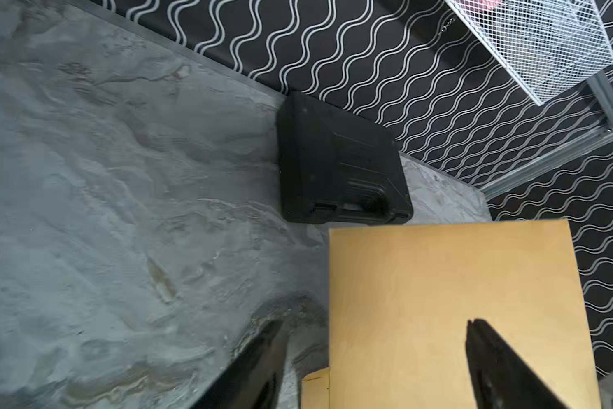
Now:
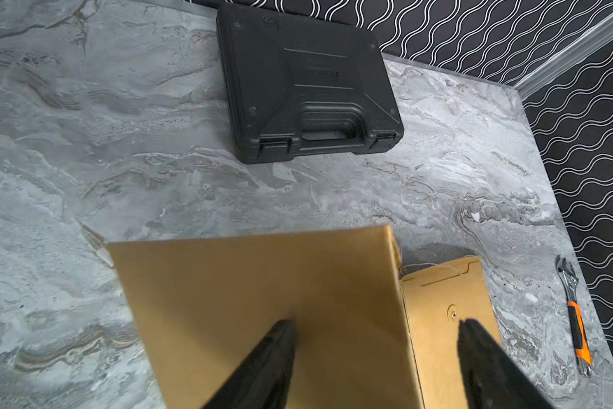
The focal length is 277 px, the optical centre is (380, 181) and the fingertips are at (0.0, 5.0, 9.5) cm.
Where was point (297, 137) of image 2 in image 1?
[340, 205]
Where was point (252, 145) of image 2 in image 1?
[308, 207]
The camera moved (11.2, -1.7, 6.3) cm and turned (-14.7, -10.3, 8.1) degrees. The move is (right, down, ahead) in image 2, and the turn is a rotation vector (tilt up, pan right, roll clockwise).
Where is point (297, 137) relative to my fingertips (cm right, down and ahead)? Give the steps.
Same point in image 1: (340, 205)
Lens distortion: small
With the camera's turn undone = (340, 205) rotated by (14.7, 10.3, -8.1) degrees = (389, 135)
Shift in x = 389 - 297 = 92 px
Pixels from centre = 389 - 380 = 9 px
Depth = (focal length * move right - pixels from centre * move ahead) / shift = (277 * 11.2 - 9 * 6.3) / 92 = (3102.4 - 56.7) / 92 = 3045.7 / 92 = 33.1 cm
Right of the camera: about -9.9 cm
Down from the camera: about -4.9 cm
Offset = (right, down, depth) - fingertips = (-9.9, -4.9, 33.1) - (0.0, 5.0, 9.5) = (-9.9, -9.9, 23.6) cm
Is that point where the fingertips would close? no
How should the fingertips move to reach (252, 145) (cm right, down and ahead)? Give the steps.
Same point in image 1: (308, 207)
Lens distortion: small
With the camera's turn undone = (308, 207) rotated by (14.7, 10.3, -8.1) degrees = (358, 142)
Shift in x = 358 - 252 = 106 px
Pixels from centre = 358 - 380 = -22 px
Depth = (focal length * move right - pixels from centre * move ahead) / shift = (277 * 11.2 - (-22) * 6.3) / 106 = (3102.4 - (-138.6)) / 106 = 3241 / 106 = 30.6 cm
Right of the camera: about -14.1 cm
Down from the camera: about -3.7 cm
Offset = (right, down, depth) - fingertips = (-14.1, -3.7, 30.6) - (0.0, 5.0, 9.5) = (-14.1, -8.7, 21.1) cm
Is that point where the fingertips would close? no
